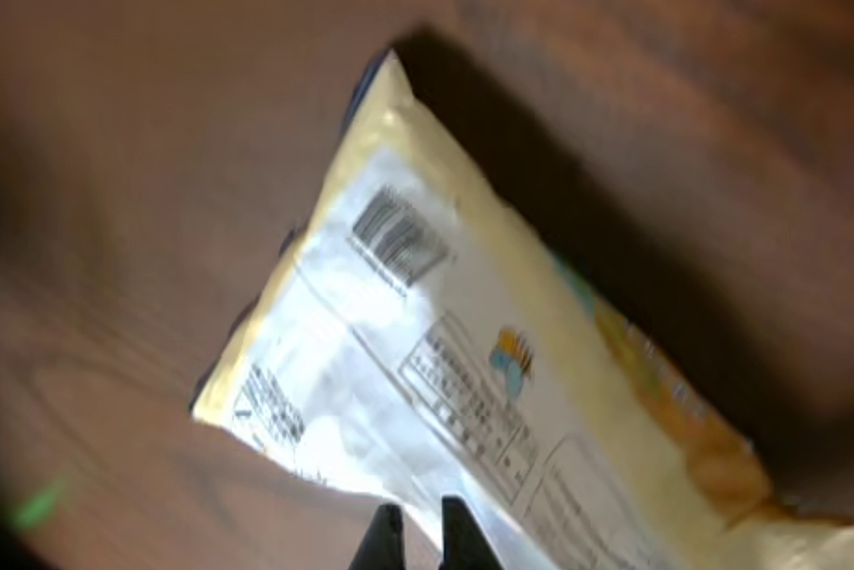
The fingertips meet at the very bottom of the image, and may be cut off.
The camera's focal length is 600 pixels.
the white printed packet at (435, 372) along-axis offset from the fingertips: 0.048m
